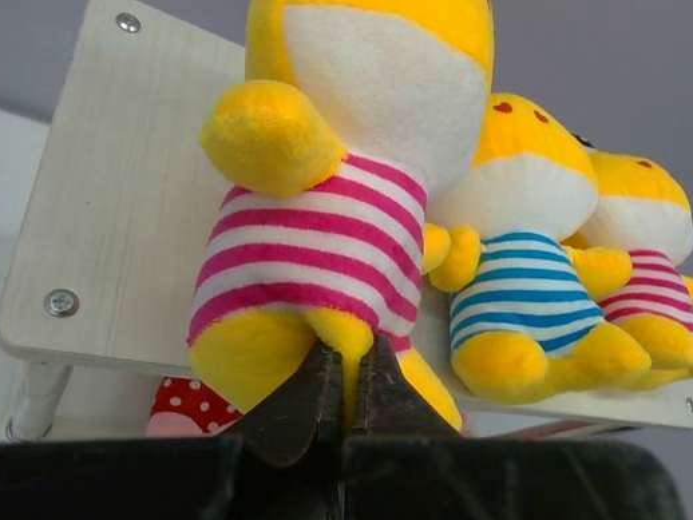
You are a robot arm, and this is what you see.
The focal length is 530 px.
**dist the toy located at (307, 243) to the spot at (66, 235)? Report lengths in m. Number only.**
0.134

**What distance separates the shelf located at (119, 223) from the camera? Report lengths in m. Number only.**
0.233

**Which is nearer to the camera, would you say: the spot at (506, 215) or the spot at (92, 241)?**
spot at (92, 241)

**What depth does the camera see the toy located at (307, 243) at? Report lengths in m. Number only.**
0.135

**I'd like to know the distance between the shelf located at (119, 223) and the spot at (38, 242). Report lengths in m. Number only.**
0.032

**How far back from the lens is the spot at (494, 293)? Report lengths in m. Number only.**
0.261

